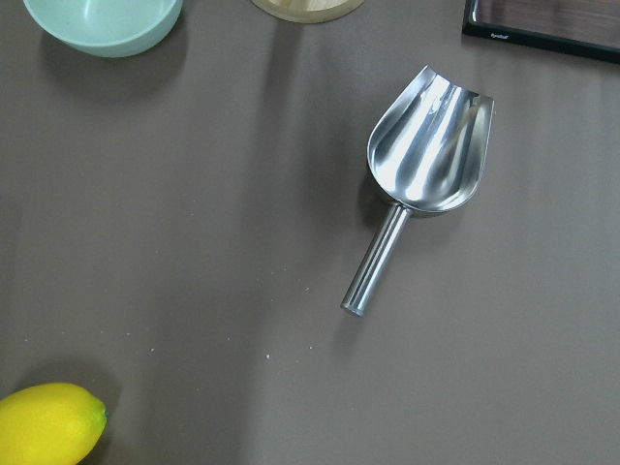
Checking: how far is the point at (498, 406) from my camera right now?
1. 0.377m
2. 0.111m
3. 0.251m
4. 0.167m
1
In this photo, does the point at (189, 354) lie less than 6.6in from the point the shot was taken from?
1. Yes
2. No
2
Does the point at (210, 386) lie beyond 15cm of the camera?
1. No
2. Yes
2
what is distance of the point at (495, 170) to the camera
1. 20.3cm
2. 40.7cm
2
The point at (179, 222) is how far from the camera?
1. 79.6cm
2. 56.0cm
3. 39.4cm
3
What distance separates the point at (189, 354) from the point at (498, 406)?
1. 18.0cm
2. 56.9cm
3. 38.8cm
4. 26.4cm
4
